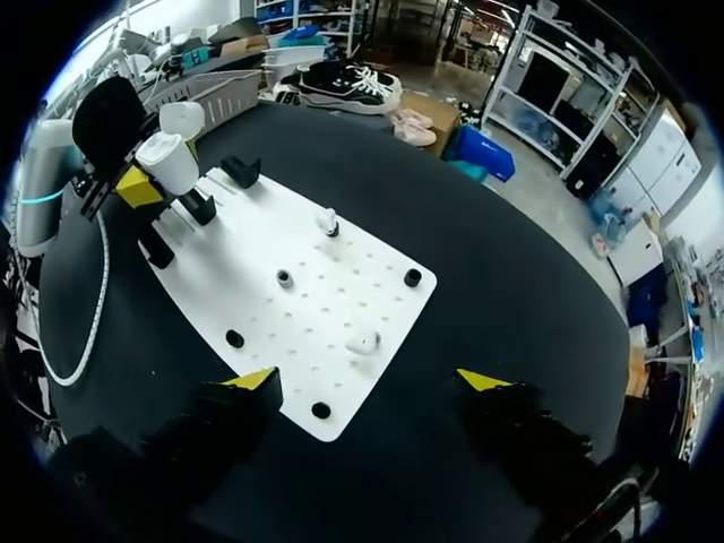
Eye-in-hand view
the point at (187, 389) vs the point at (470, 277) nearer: The point at (187, 389)
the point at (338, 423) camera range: 14.3 cm
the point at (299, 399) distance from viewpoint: 14.6 cm
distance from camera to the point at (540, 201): 155.6 cm
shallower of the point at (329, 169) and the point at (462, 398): The point at (462, 398)
